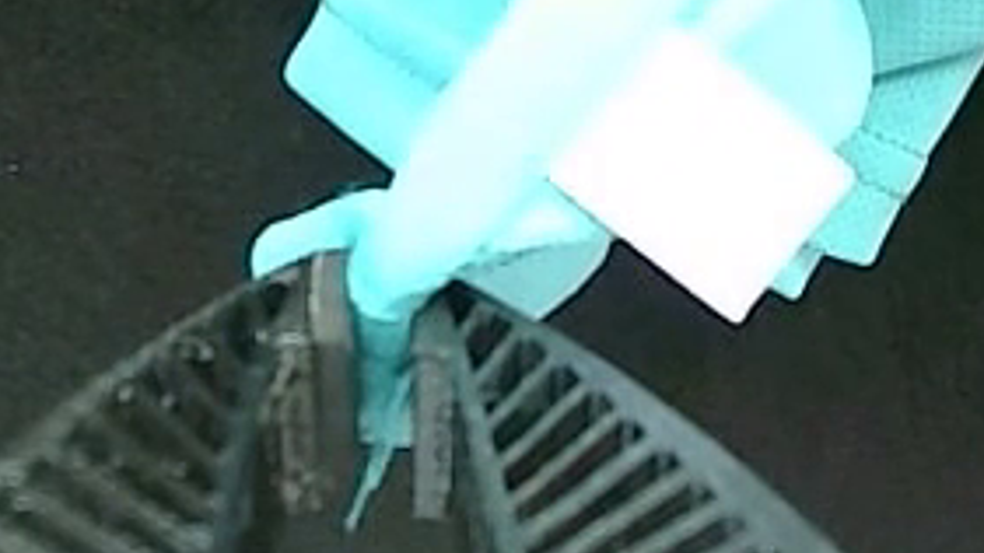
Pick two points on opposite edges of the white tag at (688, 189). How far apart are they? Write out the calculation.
Physical span ≈ 1.6 cm
Endpoints: (639, 251), (764, 96)
Apparent span = sqrt((764 - 639)^2 + (251 - 96)^2) = 199 px
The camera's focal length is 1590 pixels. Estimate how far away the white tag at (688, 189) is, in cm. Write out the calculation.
Depth = focal length * physical span / apparent span = 1590 * 1.6 / 199 = 12.8 cm
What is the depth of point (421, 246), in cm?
13.0
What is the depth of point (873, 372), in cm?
22.8
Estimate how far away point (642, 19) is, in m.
0.129
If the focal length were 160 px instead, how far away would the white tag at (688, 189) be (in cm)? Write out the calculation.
Depth = focal length * physical span / apparent span = 160 * 1.6 / 199 = 1.3 cm
